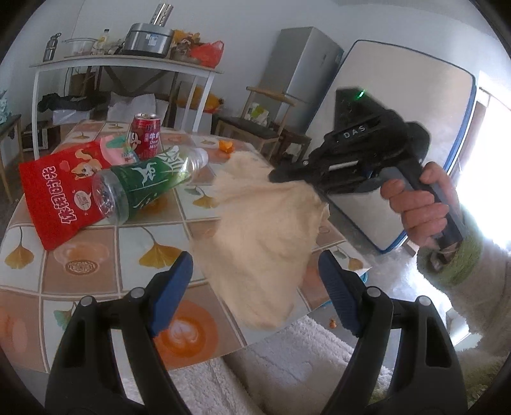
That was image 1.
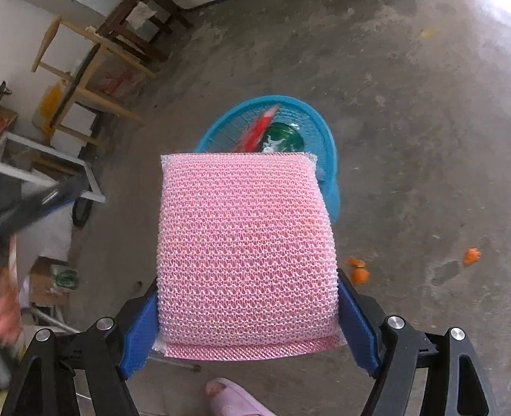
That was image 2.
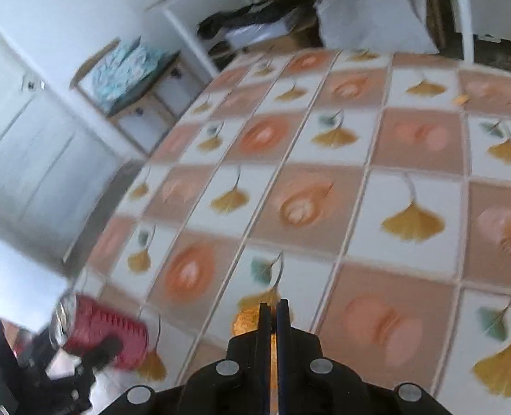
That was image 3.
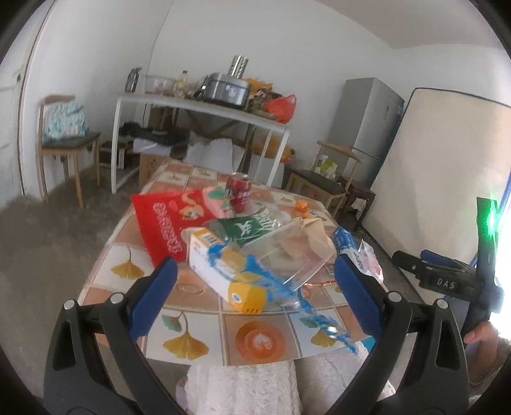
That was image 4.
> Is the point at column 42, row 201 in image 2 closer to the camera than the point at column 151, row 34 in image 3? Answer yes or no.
Yes.
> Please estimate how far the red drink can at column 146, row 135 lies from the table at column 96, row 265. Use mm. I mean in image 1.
268 millimeters.
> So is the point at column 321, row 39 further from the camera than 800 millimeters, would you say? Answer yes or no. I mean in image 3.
Yes.
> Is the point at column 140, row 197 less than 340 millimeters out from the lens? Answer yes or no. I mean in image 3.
No.
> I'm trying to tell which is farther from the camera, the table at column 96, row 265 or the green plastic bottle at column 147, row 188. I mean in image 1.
The green plastic bottle.
